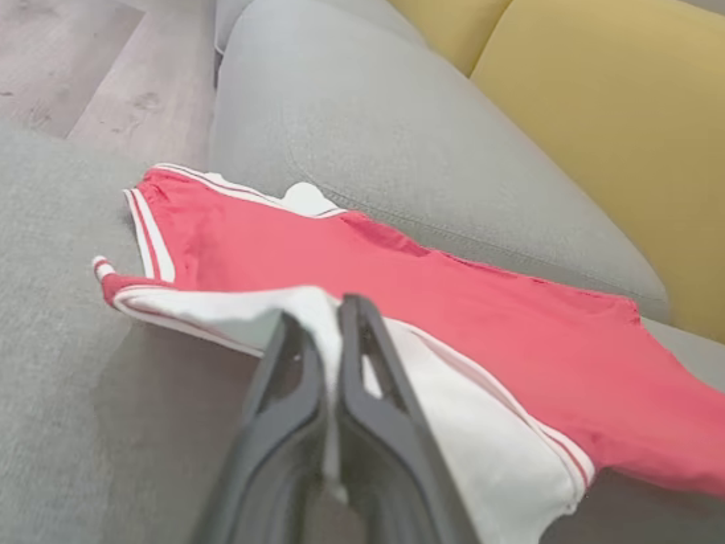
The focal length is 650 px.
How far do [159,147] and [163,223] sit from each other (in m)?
1.05

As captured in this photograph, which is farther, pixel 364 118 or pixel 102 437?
pixel 364 118

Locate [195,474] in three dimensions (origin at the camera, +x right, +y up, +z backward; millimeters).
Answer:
(-63, -76, -240)

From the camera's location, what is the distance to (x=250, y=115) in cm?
87.2

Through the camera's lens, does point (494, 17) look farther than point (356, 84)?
Yes

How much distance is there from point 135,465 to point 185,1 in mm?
2657

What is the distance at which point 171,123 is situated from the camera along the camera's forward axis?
4.806 ft

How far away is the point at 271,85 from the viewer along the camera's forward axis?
0.91 metres

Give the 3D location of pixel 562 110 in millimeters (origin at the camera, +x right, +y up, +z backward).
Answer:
(389, 316, -1274)

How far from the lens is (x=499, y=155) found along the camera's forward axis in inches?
35.93

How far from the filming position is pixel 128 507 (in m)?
0.22

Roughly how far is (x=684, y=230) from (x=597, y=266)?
0.22m

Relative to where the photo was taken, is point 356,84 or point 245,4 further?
point 245,4

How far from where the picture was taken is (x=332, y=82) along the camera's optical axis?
914 mm

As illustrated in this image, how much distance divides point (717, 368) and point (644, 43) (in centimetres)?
74.1

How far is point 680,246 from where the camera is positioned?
91.4 cm

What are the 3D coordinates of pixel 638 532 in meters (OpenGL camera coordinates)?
(0.134, -0.127, -0.321)

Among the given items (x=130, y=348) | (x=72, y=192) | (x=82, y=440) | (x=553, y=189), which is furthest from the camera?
(x=553, y=189)

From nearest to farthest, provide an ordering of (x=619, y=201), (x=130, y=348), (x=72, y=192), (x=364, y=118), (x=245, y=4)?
(x=130, y=348)
(x=72, y=192)
(x=364, y=118)
(x=619, y=201)
(x=245, y=4)

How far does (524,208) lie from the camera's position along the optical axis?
31.06 inches

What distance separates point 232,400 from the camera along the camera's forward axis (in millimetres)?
278

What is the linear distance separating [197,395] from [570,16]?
1.34 m

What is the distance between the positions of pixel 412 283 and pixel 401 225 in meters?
0.27
